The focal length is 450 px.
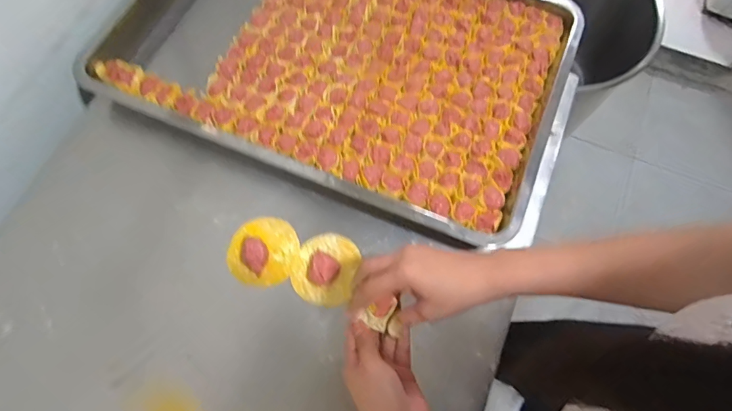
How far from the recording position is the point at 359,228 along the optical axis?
1.865 ft

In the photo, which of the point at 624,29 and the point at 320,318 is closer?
the point at 320,318

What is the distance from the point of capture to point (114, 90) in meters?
0.572

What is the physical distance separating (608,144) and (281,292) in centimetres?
145.6

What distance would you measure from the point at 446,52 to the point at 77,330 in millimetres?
560

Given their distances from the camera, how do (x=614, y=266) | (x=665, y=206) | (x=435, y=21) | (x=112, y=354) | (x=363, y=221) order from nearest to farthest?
(x=614, y=266) < (x=112, y=354) < (x=363, y=221) < (x=435, y=21) < (x=665, y=206)

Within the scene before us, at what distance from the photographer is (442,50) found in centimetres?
61.7

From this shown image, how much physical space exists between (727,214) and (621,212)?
11.70 inches

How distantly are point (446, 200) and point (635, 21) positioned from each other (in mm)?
852

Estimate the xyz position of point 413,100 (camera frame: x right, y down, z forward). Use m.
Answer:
(0.062, -0.137, 0.588)

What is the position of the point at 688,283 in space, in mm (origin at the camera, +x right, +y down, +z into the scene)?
(244, 59, 340)

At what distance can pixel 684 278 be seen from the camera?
0.341m

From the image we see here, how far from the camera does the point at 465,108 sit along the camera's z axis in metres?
0.584

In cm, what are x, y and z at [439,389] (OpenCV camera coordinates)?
(8.0, 20.0, 48.9)

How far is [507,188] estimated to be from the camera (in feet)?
1.800

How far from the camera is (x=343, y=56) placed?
2.013ft

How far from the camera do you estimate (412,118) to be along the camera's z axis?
57.9 cm

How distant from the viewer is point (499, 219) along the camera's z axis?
525 mm

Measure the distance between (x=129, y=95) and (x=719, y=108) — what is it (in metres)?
1.841

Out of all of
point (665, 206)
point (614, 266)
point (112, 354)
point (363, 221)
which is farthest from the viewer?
point (665, 206)

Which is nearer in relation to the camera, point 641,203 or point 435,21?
point 435,21

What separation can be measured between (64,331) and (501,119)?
0.566m
